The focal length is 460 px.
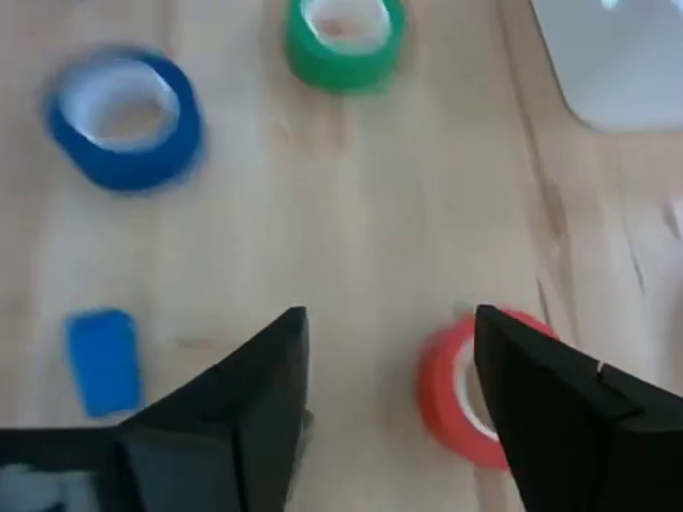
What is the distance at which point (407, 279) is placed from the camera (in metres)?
0.214

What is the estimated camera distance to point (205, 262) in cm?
20.7

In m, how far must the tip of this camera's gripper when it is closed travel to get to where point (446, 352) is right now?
0.081

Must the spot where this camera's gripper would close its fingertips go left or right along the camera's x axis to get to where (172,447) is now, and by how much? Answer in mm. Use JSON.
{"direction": "left", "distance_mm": 30}

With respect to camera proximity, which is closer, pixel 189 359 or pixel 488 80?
pixel 189 359

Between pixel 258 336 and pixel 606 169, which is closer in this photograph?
pixel 258 336

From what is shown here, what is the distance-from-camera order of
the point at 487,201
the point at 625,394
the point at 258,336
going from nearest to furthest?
the point at 625,394 → the point at 258,336 → the point at 487,201

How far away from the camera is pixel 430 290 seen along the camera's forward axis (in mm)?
214

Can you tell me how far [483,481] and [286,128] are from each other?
7.25 inches

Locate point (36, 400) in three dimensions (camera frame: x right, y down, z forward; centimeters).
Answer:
(-11.8, 5.6, 18.2)

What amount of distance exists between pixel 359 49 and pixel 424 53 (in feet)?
0.171

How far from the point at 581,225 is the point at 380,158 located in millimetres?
109

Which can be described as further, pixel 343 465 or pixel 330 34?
pixel 330 34

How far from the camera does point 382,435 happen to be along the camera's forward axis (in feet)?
0.627

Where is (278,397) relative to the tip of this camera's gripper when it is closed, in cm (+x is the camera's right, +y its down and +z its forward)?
(-2.5, 0.6, -2.8)

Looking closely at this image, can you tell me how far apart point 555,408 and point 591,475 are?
12 mm

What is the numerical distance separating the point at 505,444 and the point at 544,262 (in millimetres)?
148

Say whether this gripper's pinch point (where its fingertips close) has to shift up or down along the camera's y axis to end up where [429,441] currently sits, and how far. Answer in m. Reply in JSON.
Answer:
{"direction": "down", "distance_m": 0.059}

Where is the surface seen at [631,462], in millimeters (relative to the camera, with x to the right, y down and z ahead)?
(38, 27, 60)

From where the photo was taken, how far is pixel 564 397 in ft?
0.245

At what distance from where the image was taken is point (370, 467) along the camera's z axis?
0.187 meters

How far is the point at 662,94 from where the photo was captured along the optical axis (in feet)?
0.746

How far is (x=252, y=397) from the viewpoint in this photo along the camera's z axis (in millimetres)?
67

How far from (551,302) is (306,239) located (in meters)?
0.120

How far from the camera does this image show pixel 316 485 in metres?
0.182

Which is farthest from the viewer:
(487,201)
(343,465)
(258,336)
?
(487,201)

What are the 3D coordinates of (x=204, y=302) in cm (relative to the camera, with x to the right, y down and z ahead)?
(-5.9, 2.0, 20.1)
